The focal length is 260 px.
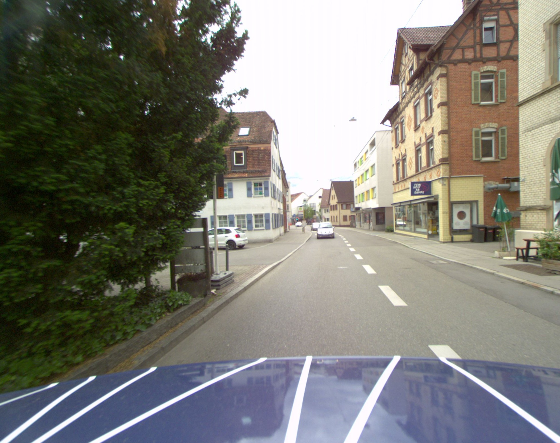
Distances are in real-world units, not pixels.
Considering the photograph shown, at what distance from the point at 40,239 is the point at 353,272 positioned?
7849mm

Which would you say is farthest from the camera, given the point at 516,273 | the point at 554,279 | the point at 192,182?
the point at 516,273

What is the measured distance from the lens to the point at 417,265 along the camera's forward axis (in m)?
9.39

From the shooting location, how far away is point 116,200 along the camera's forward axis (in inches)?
111

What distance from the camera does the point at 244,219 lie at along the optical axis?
74.3 feet

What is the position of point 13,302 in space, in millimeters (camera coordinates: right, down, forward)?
(-2125, 656, 2371)

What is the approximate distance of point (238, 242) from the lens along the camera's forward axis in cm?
1683

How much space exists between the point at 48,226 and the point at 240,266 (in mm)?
8339

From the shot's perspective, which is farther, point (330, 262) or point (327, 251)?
point (327, 251)

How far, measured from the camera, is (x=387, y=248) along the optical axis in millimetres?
15033

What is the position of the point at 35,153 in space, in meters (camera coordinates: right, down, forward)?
(-1.67, -0.47, 2.03)

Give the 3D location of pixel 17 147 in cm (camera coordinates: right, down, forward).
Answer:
(-169, -48, 193)

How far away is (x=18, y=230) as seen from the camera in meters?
2.40

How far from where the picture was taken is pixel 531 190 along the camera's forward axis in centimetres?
811

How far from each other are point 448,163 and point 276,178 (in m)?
15.3

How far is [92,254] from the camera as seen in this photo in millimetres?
3062

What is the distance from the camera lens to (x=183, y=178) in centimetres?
378

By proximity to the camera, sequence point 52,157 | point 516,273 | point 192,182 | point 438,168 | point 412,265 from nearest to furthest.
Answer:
point 52,157 < point 192,182 < point 516,273 < point 412,265 < point 438,168

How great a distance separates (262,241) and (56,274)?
19.1 meters

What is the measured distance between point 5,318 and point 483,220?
59.8 ft

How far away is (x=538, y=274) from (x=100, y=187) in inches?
388

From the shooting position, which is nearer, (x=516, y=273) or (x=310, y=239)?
(x=516, y=273)

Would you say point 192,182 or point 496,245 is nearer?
point 192,182
